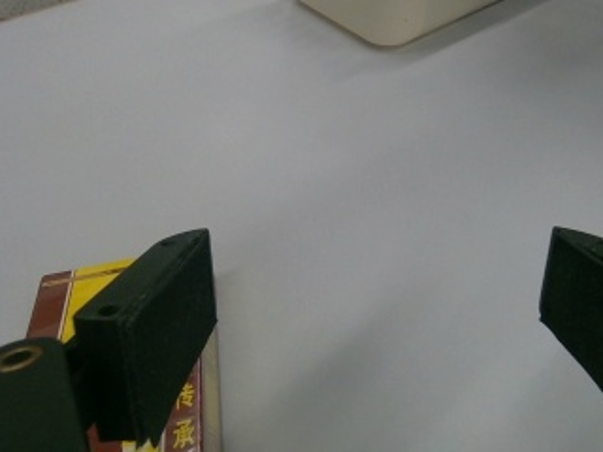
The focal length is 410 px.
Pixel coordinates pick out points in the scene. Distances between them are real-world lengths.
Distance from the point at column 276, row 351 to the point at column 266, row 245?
50 mm

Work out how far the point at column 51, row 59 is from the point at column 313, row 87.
198 mm

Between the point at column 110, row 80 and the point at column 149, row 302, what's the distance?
264 mm

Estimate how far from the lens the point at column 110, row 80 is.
287 mm

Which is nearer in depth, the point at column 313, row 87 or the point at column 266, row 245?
the point at column 266, row 245

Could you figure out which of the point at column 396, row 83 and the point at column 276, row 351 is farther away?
the point at column 396, row 83

